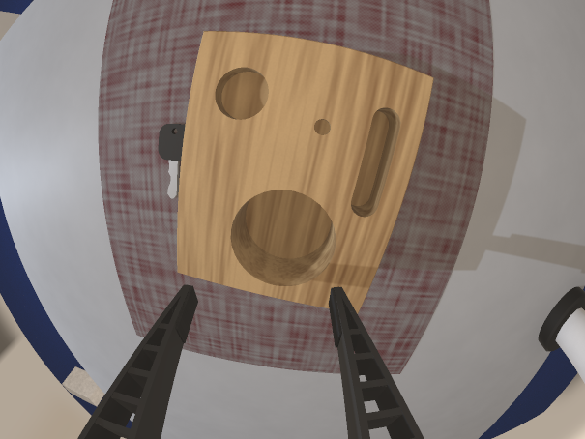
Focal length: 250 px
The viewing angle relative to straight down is 20 degrees.
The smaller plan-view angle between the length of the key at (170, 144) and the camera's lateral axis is 81 degrees.
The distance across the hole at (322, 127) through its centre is 0.6 cm.
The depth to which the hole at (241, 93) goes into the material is 0.8 cm.
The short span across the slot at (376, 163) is 1.2 cm.
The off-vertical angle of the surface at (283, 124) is 90 degrees.
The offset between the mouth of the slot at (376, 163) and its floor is 1.6 cm.
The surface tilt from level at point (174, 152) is 0 degrees.
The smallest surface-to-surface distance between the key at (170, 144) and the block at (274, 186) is 1.9 cm.
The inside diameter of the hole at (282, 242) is 4.6 cm.
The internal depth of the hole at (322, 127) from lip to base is 0.3 cm.
